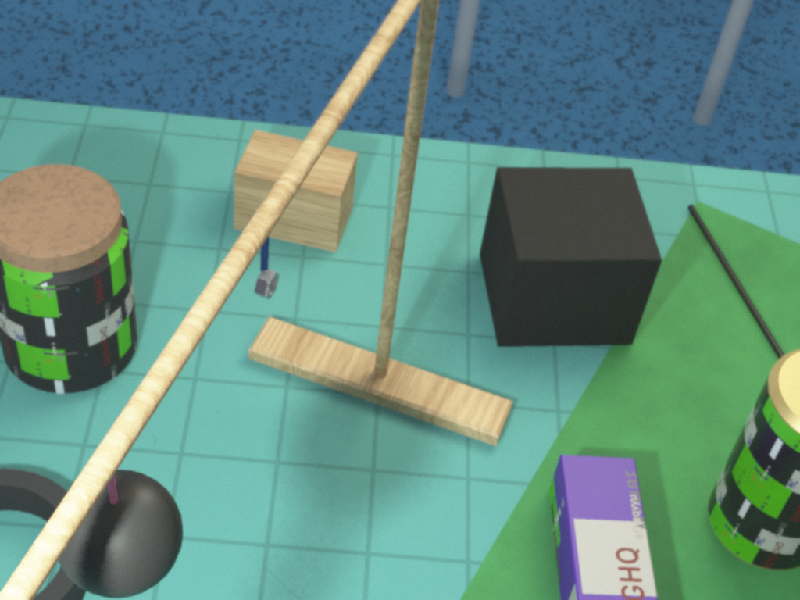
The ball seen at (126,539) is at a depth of three hundred eighty-five millimetres.
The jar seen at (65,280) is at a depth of six hundred eighty-two millimetres.
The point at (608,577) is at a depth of six hundred sixty-two millimetres.
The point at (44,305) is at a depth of six hundred ninety-one millimetres.
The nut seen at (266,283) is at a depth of four hundred fifty-eight millimetres.
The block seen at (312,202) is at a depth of eight hundred twenty-six millimetres.
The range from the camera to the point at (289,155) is eight hundred thirty-eight millimetres.
